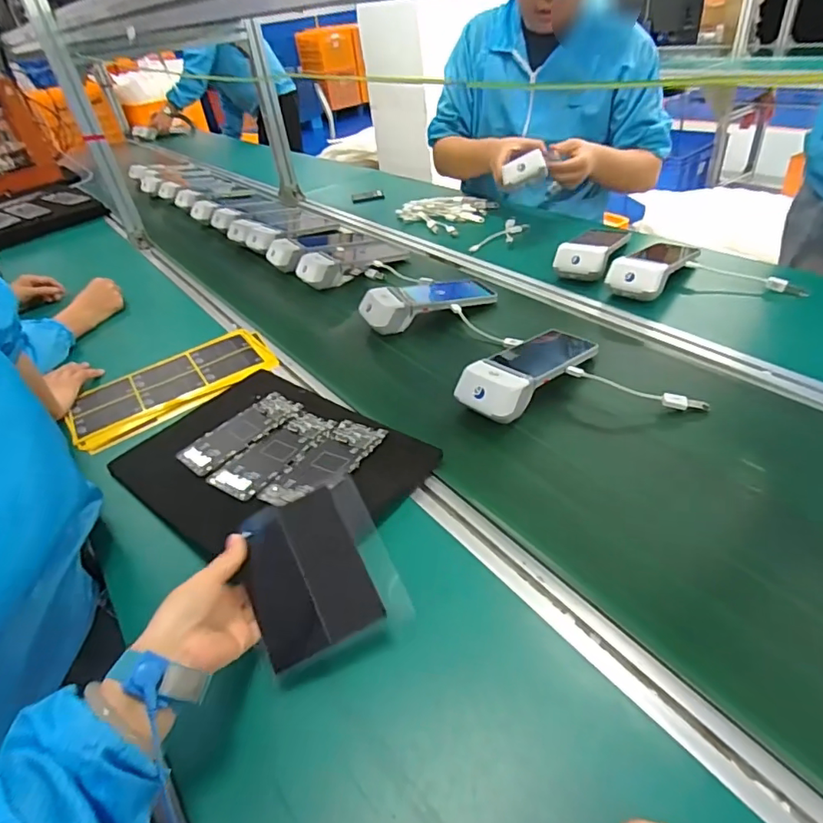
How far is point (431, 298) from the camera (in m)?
0.856
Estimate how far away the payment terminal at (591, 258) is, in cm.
99.7
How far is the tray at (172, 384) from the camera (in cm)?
80.9
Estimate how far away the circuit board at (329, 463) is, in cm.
60.6
